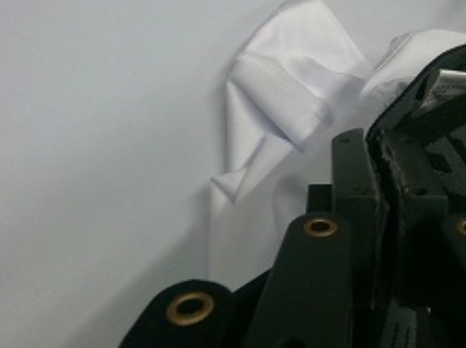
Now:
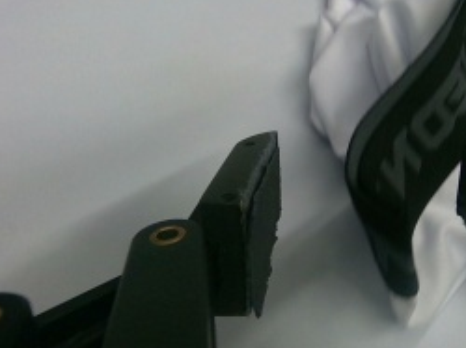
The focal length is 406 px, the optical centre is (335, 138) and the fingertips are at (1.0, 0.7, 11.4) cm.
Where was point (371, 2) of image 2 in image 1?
[286, 130]
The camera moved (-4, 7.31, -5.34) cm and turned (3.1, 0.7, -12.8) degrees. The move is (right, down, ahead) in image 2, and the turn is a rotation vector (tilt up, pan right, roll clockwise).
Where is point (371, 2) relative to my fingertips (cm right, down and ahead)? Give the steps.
Match in image 1: (286, 130)
Lens distortion: small
Corrected for the turn = (286, 130) rotated by (-3.1, -0.7, 12.8) degrees = (282, 141)
Shift in y = 141 - 2 = 139 px
Pixels from centre = 141 - 138 = 3 px
Depth = (focal length * move down - pixels from centre * move ahead) / shift = (406 * 7.31 - 3 * (-5.34)) / 139 = (2967.86 - (-16.02)) / 139 = 2983.88 / 139 = 21.5 cm
Right of the camera = (x - centre x) * depth / focal length = (371 - 335) * 21.5 / 406 = 1.9 cm
Down from the camera = (y - centre y) * depth / focal length = (2 - 138) * 21.5 / 406 = -7.2 cm
From the fingertips = (right, down, depth) - fingertips = (1.9, -7.2, 21.5) - (1.0, 0.7, 11.4) = (0.9, -7.9, 10.1) cm
Between the fingers? no
